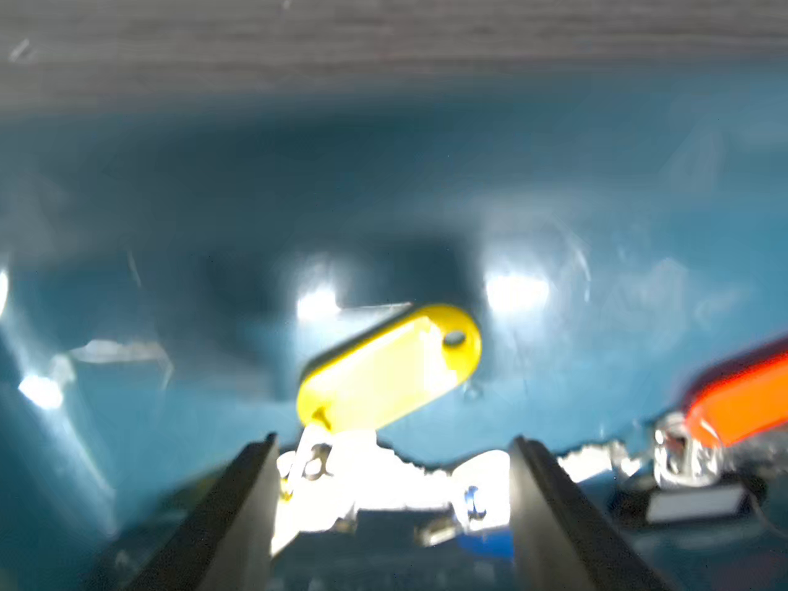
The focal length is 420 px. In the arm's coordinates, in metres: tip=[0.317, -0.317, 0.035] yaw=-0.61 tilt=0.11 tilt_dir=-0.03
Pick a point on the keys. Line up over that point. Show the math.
Keys: at (398, 479)
Going straight down, the gripper lands at: (378, 421)
Error right in the image ≈ 0.005 m
Error up in the image ≈ -0.022 m
Image right, in the arm's axes = (cos(yaw), sin(yaw)) = (cos(-0.61), sin(-0.61)) = (0.820, -0.573)
Image up, in the arm's axes = (-sin(yaw), cos(yaw)) = (0.573, 0.820)
Move = error right · image right + error up · image up = 0.005 · (0.820, -0.573) + (-0.022) · (0.573, 0.820) = (-0.009, -0.021) m
Target = tip + move = (0.317, -0.317) + (-0.009, -0.021) = (0.308, -0.338) m
Distance to move = √((-0.009)² + (-0.021)²) = 0.023 m
Already lined up (within 0.02 m)? 0.023 ≥ 0.02, so no
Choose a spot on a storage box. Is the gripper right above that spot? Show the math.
Storage box: at (102, 210)
Going straight down, the gripper lands at: (378, 421)
Error right in the image ≈ -0.056 m
Error up in the image ≈ 0.055 m
Image right, in the arm's axes = (cos(yaw), sin(yaw)) = (cos(-0.61), sin(-0.61)) = (0.820, -0.573)
Image up, in the arm's axes = (-sin(yaw), cos(yaw)) = (0.573, 0.820)
Move = error right · image right + error up · image up = -0.056 · (0.820, -0.573) + 0.055 · (0.573, 0.820) = (-0.014, 0.077) m
Target = tip + move = (0.317, -0.317) + (-0.014, 0.077) = (0.303, -0.240) m
Distance to move = √((-0.014)² + 0.077²) = 0.078 m
Lined up (within 0.02 m)? 0.078 ≥ 0.02, so no
